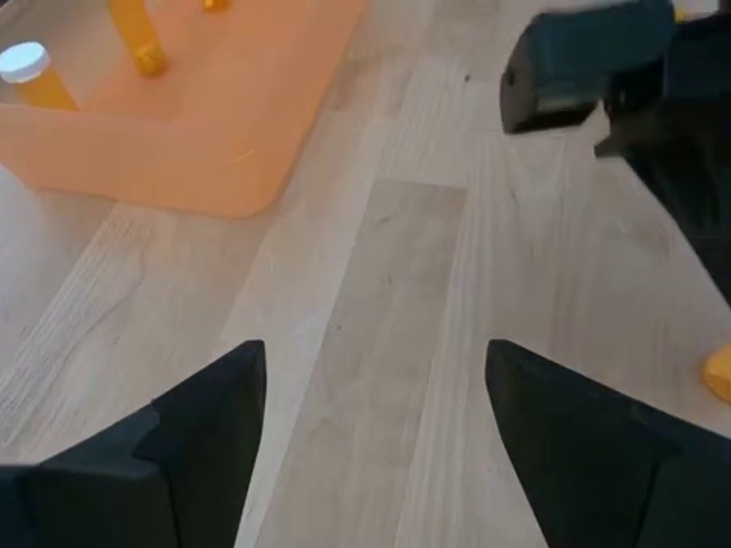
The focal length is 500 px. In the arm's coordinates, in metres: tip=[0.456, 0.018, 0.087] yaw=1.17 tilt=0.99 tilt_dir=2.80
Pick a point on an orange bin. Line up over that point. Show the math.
Orange bin: at (180, 139)
Going straight down, the gripper lands at: (385, 475)
Error right in the image: about -0.077 m
Error up in the image: about 0.121 m
Image right, in the arm's axes = (cos(yaw), sin(yaw)) = (cos(1.17), sin(1.17)) = (0.390, 0.921)
Image up, in the arm's axes = (-sin(yaw), cos(yaw)) = (-0.921, 0.390)
Move = error right * image right + error up * image up = -0.077 * (0.390, 0.921) + 0.121 * (-0.921, 0.390) = (-0.141, -0.024) m
Target = tip + move = (0.456, 0.018) + (-0.141, -0.024) = (0.315, -0.006) m
Distance to move = sqrt((-0.141)^2 + (-0.024)^2) = 0.143 m
Already lined up (within 0.02 m)? 0.143 >= 0.02, so no
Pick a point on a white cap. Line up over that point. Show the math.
White cap: at (23, 60)
Going straight down, the gripper lands at: (385, 475)
Error right in the image: about -0.173 m
Error up in the image: about 0.192 m
Image right, in the arm's axes = (cos(yaw), sin(yaw)) = (cos(1.17), sin(1.17)) = (0.390, 0.921)
Image up, in the arm's axes = (-sin(yaw), cos(yaw)) = (-0.921, 0.390)
Move = error right * image right + error up * image up = -0.173 * (0.390, 0.921) + 0.192 * (-0.921, 0.390) = (-0.244, -0.084) m
Target = tip + move = (0.456, 0.018) + (-0.244, -0.084) = (0.212, -0.066) m
Distance to move = sqrt((-0.244)^2 + (-0.084)^2) = 0.258 m
Already lined up (within 0.02 m)? 0.258 >= 0.02, so no
